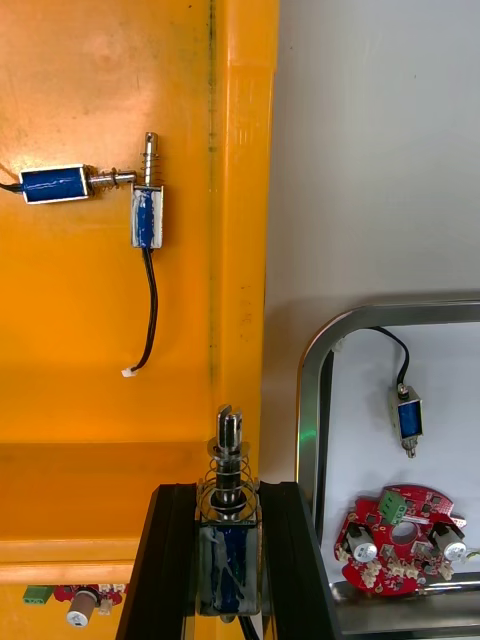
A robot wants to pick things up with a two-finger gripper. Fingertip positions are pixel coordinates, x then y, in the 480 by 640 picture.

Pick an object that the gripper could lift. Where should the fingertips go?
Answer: [[371, 417], [430, 404]]

